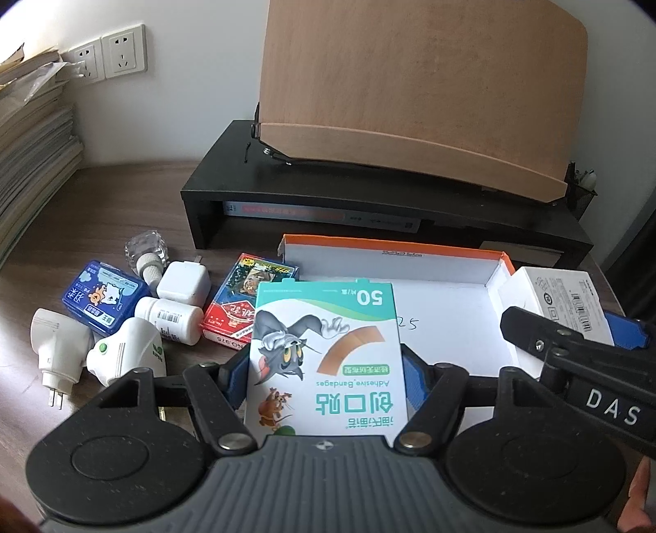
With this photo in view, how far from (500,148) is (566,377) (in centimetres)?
30.6

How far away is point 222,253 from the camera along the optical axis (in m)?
0.312

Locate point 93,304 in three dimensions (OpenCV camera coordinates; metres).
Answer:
(-0.207, 0.022, 0.214)

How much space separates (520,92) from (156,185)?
1.638 ft

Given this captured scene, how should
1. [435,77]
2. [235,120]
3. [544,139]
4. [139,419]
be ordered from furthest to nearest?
[235,120]
[544,139]
[435,77]
[139,419]

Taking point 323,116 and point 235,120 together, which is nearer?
point 323,116

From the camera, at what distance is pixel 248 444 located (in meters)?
0.060

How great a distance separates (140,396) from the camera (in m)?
0.072

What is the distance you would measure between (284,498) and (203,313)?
0.220 meters

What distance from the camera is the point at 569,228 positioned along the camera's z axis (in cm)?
29.7

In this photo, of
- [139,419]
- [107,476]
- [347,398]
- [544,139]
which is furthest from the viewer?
[544,139]

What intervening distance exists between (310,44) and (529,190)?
0.976 feet

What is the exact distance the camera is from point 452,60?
0.779ft

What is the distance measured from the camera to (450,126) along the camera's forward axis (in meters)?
0.280

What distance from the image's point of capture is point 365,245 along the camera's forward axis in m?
0.275

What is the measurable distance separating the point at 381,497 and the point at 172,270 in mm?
264

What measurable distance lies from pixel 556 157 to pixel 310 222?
33.2cm

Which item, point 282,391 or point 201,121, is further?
point 201,121

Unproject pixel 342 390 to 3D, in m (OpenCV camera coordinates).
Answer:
(0.007, 0.045, 0.118)

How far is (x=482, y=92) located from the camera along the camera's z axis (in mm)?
254

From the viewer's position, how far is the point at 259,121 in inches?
11.04

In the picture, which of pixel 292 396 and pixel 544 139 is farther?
pixel 544 139

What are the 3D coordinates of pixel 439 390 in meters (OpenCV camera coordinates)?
(0.034, 0.033, 0.083)
